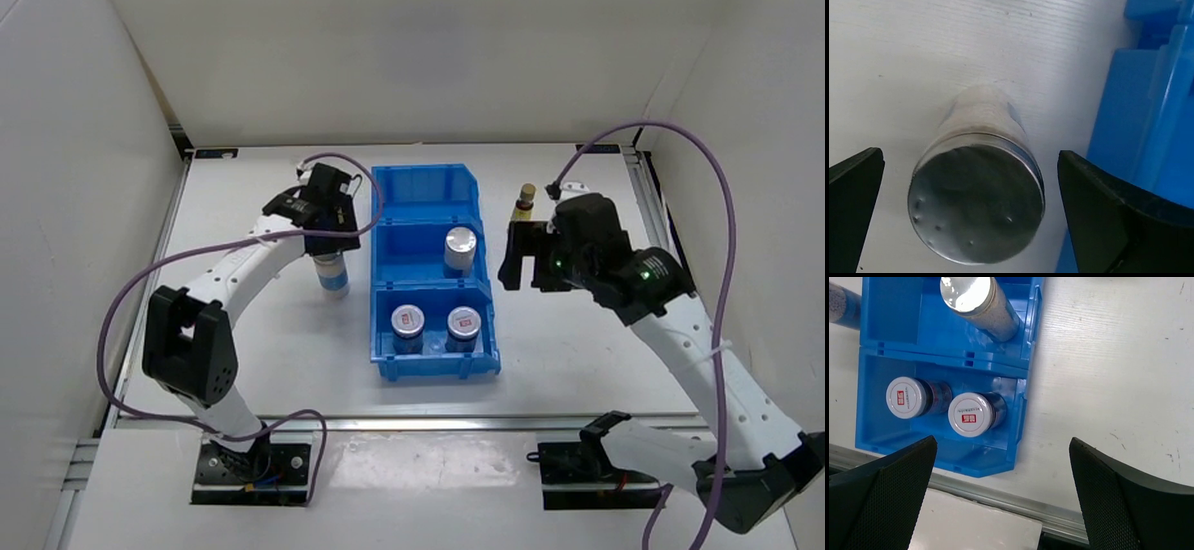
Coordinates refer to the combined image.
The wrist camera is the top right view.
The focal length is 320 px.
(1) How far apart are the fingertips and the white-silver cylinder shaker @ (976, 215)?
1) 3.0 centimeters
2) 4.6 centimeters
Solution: 1
